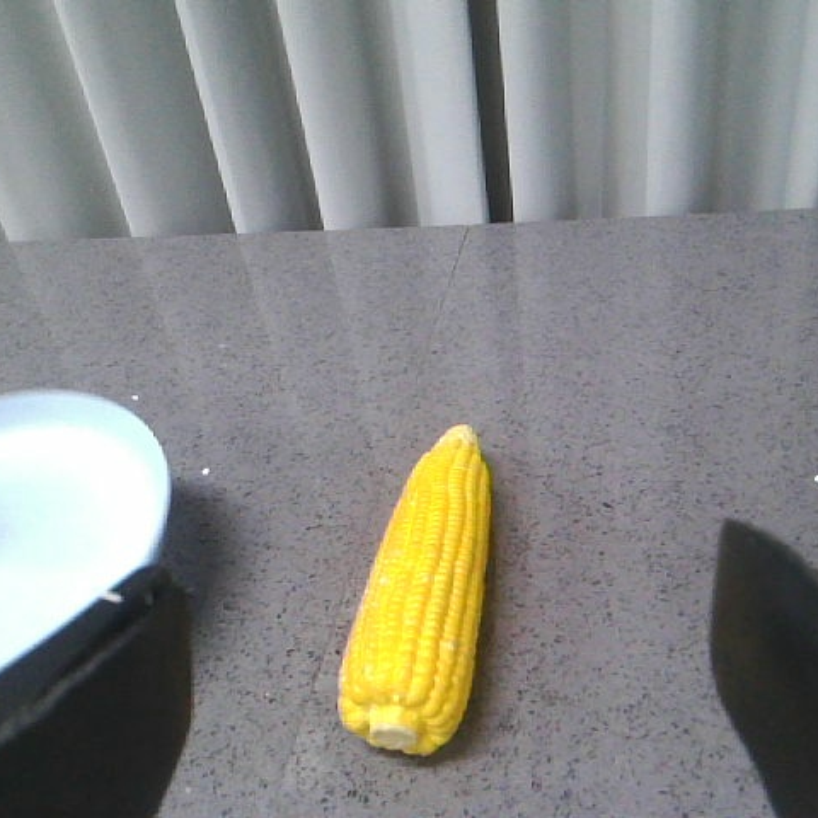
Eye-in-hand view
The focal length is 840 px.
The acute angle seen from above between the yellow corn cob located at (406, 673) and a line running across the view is 75°.
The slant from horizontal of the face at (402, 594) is 3°.
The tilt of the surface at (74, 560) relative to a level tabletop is 2°.
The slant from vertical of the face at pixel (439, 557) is 70°.
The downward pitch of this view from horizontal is 35°.
